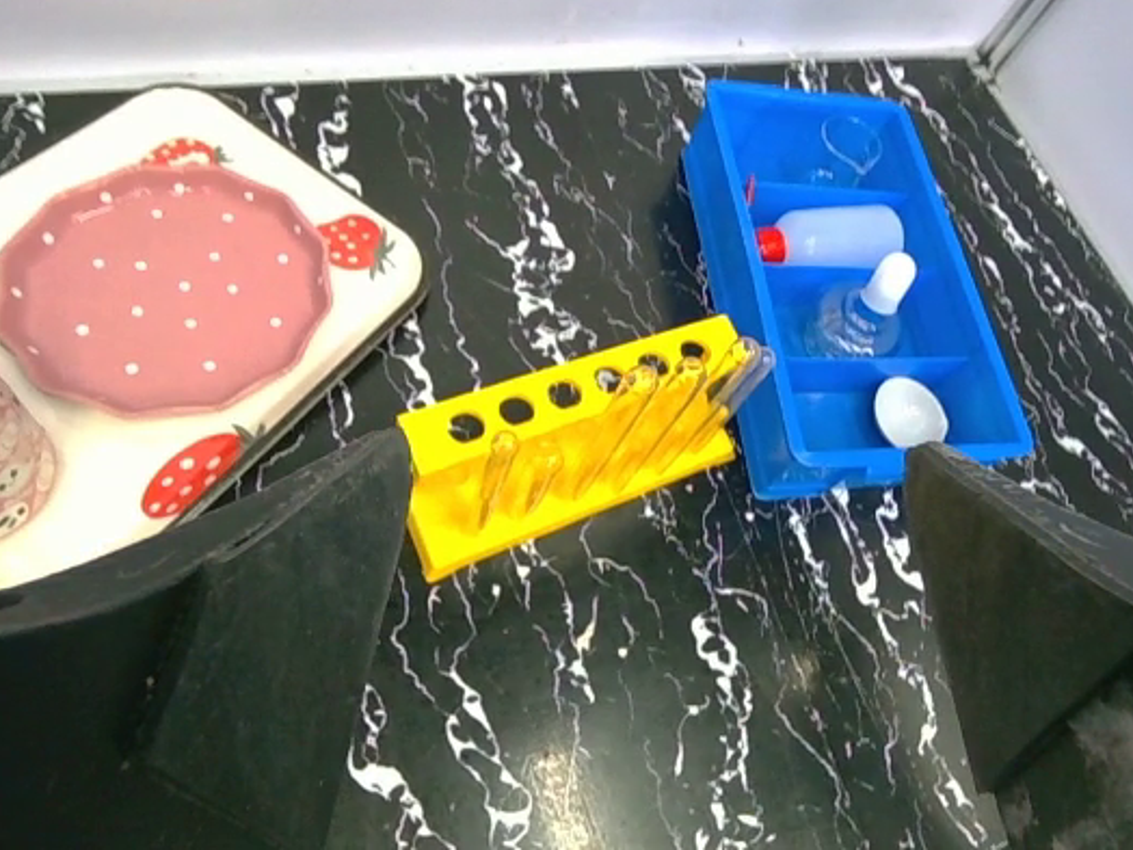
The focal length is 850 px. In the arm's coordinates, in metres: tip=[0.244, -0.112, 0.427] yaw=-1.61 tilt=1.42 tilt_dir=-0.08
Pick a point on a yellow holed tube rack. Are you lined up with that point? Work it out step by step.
Yellow holed tube rack: at (507, 450)
Going straight down, the gripper lands at: (454, 728)
Offset right in the picture ≈ 0.000 m
Offset up in the picture ≈ 0.126 m
Picture right, in the arm's axes = (cos(yaw), sin(yaw)) = (cos(-1.61), sin(-1.61)) = (-0.039, -0.999)
Picture up, in the arm's axes = (-sin(yaw), cos(yaw)) = (0.999, -0.039)
Move = offset right × picture right + offset up × picture up = 0.000 × (-0.039, -0.999) + 0.126 × (0.999, -0.039) = (0.126, -0.005) m
Target = tip + move = (0.244, -0.112) + (0.126, -0.005) = (0.370, -0.117) m
Distance to move = √(0.126² + (-0.005)²) = 0.126 m
Lined up (within 0.02 m)? 0.126 ≥ 0.02, so no
